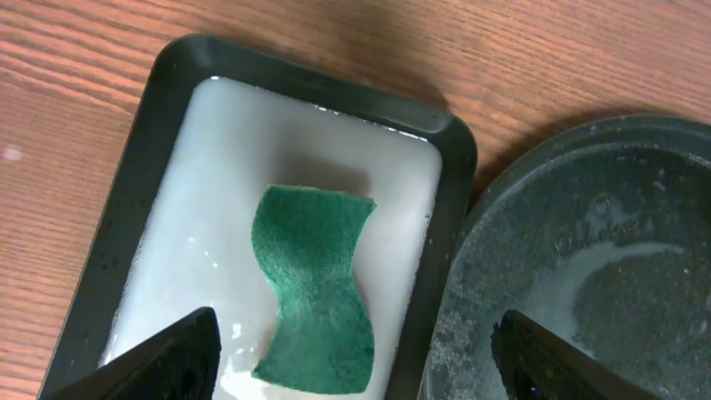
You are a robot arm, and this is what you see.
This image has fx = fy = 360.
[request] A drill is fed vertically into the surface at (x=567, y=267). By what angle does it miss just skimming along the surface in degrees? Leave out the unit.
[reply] 88
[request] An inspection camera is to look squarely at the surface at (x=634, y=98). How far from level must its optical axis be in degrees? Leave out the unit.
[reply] 90
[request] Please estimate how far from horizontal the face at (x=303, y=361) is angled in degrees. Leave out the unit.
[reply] 9
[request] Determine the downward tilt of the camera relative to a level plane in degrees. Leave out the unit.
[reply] 81
